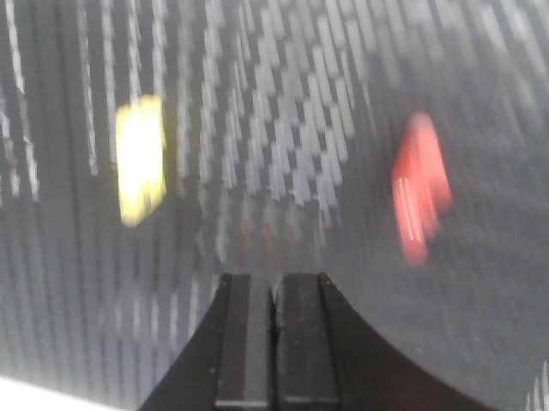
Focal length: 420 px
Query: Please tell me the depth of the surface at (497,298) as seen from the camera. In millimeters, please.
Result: around 283mm
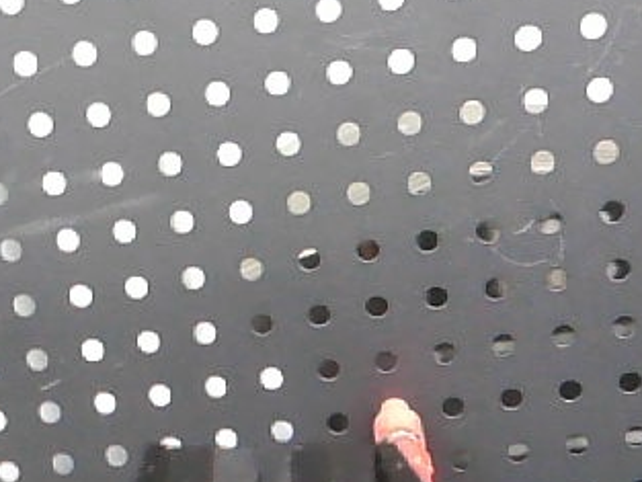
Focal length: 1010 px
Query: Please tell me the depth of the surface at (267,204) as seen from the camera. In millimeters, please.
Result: around 273mm
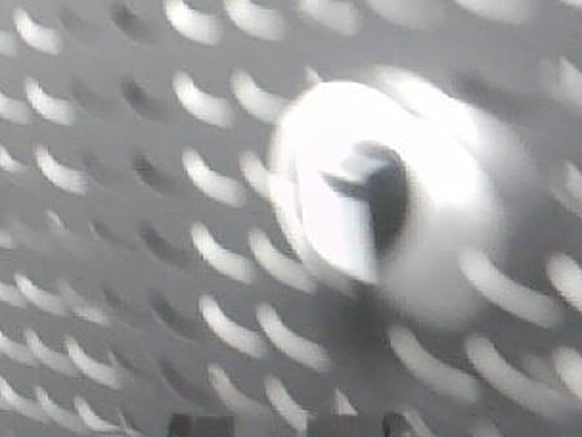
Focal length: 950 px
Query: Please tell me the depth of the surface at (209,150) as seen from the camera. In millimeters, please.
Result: around 210mm
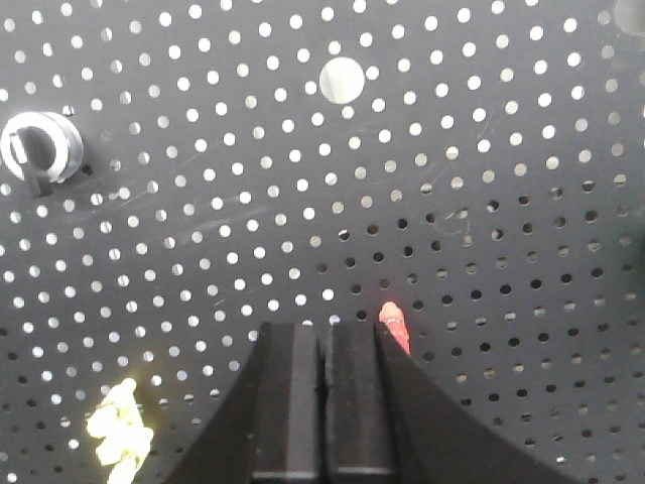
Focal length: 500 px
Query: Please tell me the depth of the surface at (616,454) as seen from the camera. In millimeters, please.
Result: around 300mm
